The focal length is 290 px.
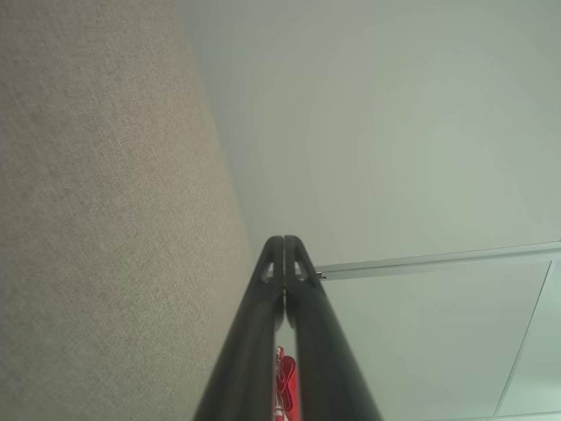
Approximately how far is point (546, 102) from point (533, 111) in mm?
31

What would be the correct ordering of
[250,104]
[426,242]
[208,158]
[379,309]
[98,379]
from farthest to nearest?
[379,309] → [426,242] → [250,104] → [208,158] → [98,379]

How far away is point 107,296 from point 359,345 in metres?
1.177

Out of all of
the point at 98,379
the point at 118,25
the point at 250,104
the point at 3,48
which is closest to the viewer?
the point at 3,48

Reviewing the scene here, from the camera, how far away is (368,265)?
38.01 inches

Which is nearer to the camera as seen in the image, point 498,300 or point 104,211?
point 104,211

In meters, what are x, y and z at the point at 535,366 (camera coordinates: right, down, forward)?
(1.069, 0.654, 1.102)

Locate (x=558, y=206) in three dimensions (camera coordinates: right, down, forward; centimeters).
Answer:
(80.1, -1.2, 78.3)

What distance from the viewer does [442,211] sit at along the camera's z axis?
0.842m

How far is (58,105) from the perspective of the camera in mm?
168

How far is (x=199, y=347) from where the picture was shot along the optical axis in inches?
11.26

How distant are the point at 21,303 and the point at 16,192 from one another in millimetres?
55

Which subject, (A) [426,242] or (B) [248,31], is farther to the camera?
(A) [426,242]

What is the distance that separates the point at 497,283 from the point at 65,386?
3.831 ft

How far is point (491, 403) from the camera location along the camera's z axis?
4.040ft

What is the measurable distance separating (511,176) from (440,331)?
64.3cm

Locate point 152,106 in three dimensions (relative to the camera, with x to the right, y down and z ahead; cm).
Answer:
(-11.6, -9.4, 26.4)

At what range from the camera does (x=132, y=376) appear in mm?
196

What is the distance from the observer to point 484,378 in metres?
1.180

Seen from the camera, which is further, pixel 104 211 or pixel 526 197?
pixel 526 197

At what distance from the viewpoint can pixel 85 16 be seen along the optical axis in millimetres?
198

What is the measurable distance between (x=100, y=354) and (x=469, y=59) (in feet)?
2.796

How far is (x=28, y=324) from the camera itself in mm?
138
